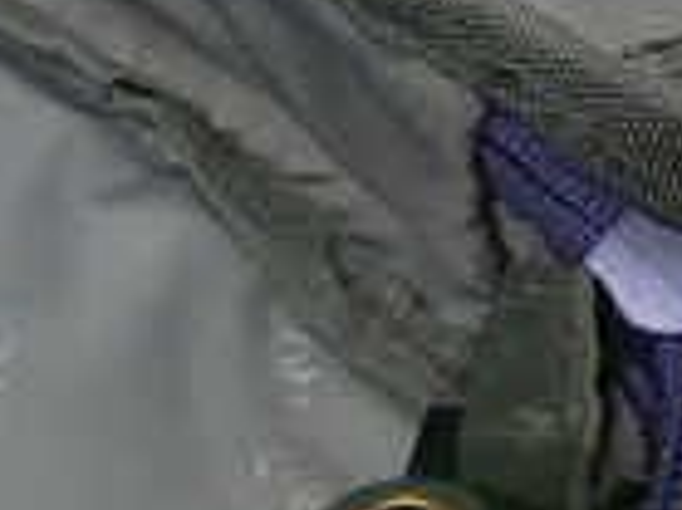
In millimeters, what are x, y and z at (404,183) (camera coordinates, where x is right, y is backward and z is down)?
(9, -142, -9)

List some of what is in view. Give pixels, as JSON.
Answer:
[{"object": "case", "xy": [56, 252]}]

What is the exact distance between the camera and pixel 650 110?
93mm

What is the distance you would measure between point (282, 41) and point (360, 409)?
0.174ft

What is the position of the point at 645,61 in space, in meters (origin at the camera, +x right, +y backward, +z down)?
(0.028, -0.096, -0.018)

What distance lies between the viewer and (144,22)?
0.194 meters

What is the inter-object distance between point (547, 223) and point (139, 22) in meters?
0.103

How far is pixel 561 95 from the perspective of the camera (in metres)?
0.100

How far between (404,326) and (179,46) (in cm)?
6.8

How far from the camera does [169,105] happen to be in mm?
192

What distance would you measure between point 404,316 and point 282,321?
26 millimetres

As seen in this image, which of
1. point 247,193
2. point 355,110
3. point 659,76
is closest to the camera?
point 659,76

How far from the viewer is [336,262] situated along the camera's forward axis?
16.6cm

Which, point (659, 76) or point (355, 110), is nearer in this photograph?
point (659, 76)

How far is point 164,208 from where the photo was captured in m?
0.191

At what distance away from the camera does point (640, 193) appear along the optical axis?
101 mm

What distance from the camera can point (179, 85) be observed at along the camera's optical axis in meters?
0.190
